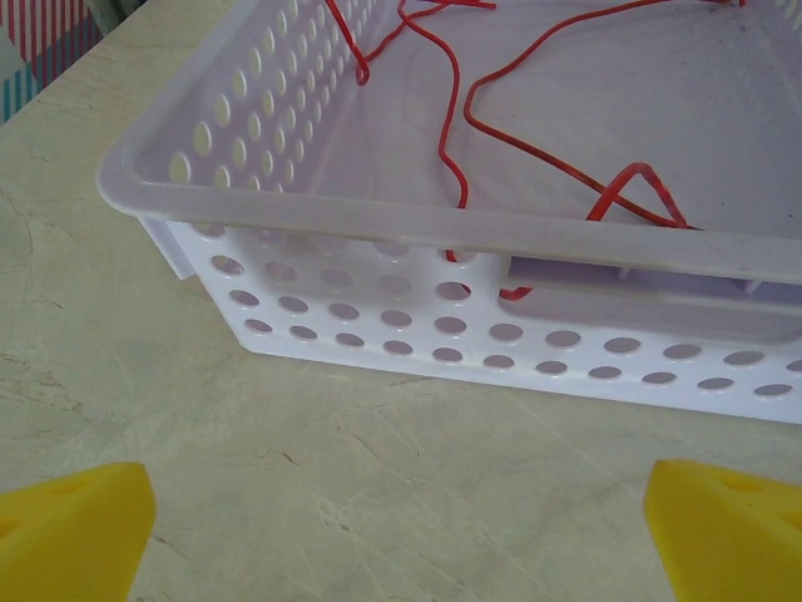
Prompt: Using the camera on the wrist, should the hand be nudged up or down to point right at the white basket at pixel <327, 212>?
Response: up

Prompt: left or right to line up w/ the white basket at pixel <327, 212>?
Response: left

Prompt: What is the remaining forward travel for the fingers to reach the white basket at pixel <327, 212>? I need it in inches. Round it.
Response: about 1 in

